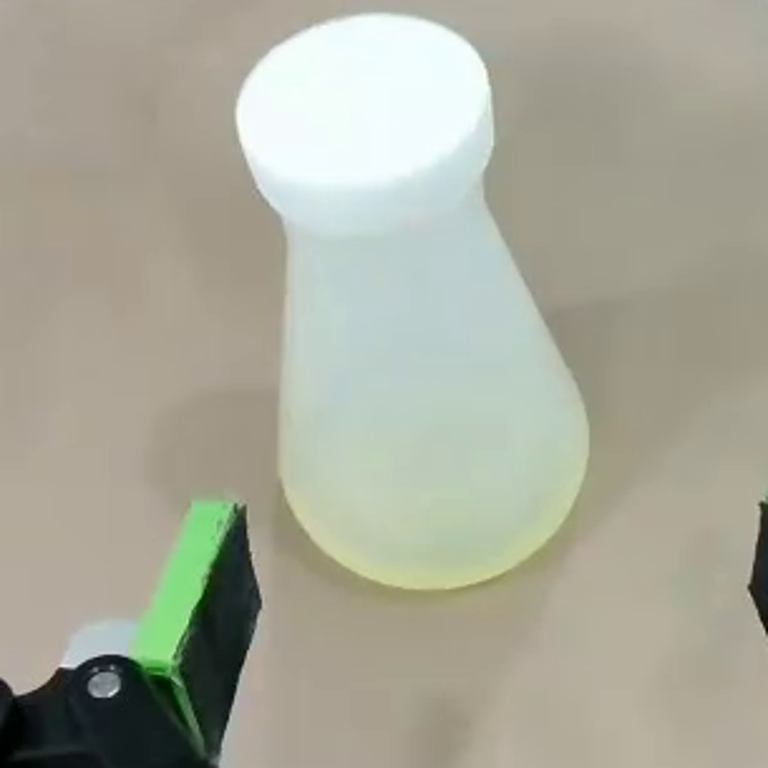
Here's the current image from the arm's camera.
Measure the width of the cap at (x=368, y=114) from the image. Roughly is fine. Tell me briefly.

Approximately 49 mm.

What's the distance to the frosted-white conical flask from the camera position? Roughly is fine. Tell me briefly.

Roughly 220 mm.

Tell me how far into the scene the cap at (x=368, y=114) sits, measured from the camera. Roughly is fine. Answer in a sentence.

I'd say 173 mm.

